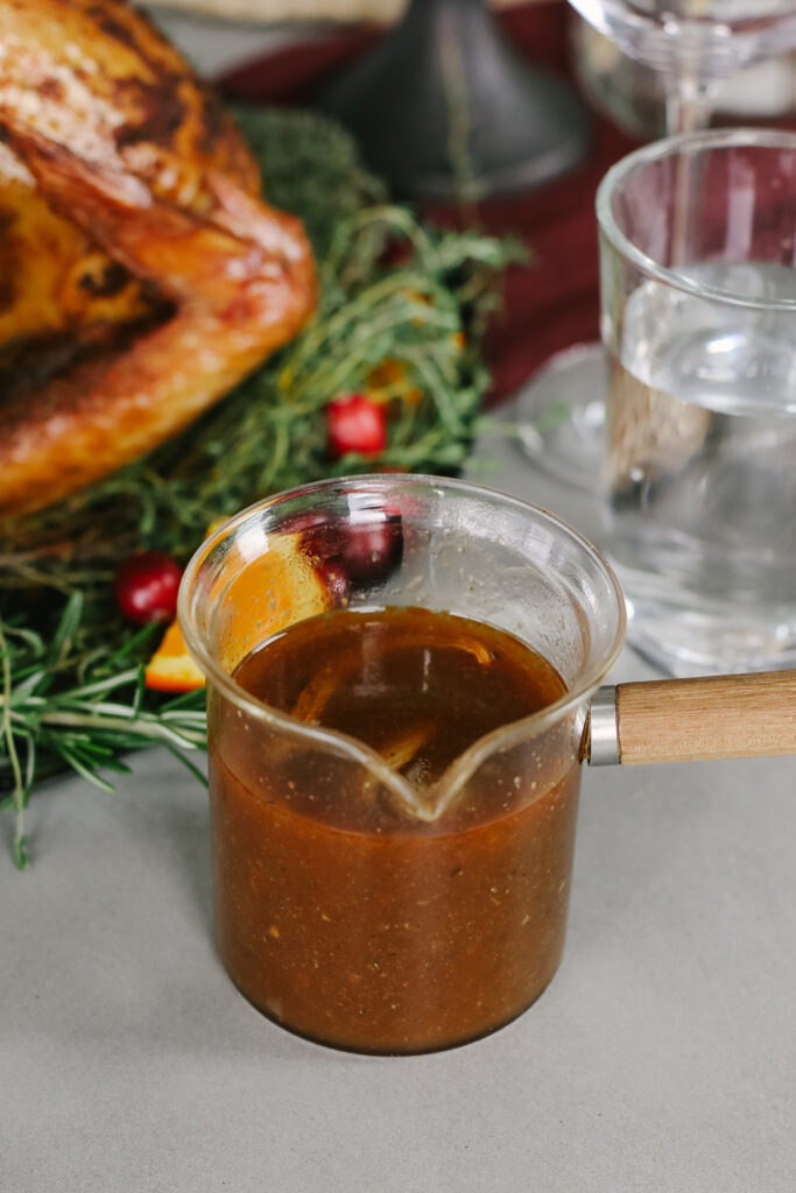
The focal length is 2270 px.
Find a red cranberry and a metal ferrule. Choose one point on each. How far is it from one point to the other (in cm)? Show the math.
Red cranberry: pixel (148, 587), depth: about 54.3 cm
Metal ferrule: pixel (603, 728), depth: about 43.6 cm
Offset across the image: about 10.3 cm
Depth offset = 54.3 - 43.6 = 10.7 cm
Total distance = sqrt(offset across the image^2 + depth offset^2) = sqrt(10.3^2 + 10.7^2) = 14.9 cm
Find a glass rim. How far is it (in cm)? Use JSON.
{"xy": [332, 734], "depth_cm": 40.0}
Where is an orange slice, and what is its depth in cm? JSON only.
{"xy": [253, 611], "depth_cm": 45.2}
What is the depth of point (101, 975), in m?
0.47
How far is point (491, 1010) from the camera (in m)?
0.44
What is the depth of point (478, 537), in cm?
46.3
